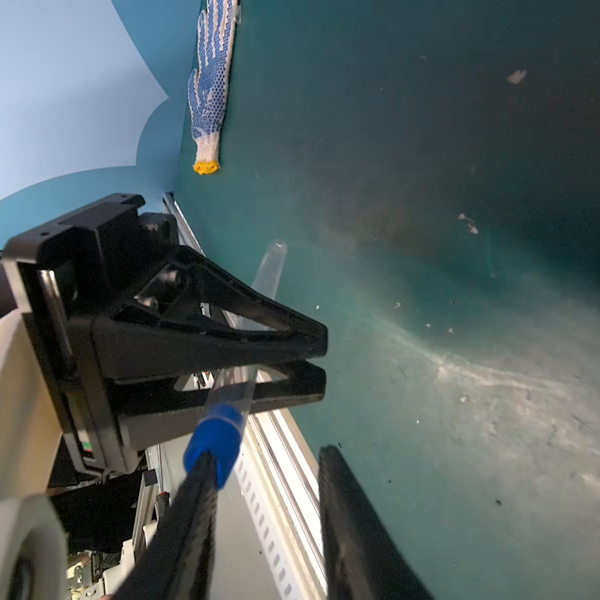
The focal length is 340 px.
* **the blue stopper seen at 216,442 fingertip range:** 15mm.
